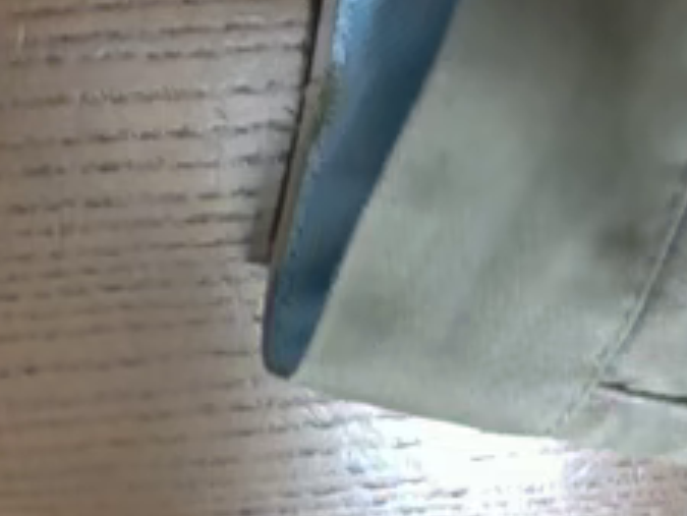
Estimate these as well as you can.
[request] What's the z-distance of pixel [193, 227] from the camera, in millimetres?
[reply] Approximately 125 mm.
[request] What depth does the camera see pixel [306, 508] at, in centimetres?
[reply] Approximately 15.4 cm.
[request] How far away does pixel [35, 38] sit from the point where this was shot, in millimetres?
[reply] Approximately 109 mm.
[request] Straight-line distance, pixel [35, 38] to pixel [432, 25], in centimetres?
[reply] Approximately 4.5 cm.
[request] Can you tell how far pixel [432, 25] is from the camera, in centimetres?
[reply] Approximately 11.1 cm.
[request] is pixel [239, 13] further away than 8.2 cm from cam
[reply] Yes.
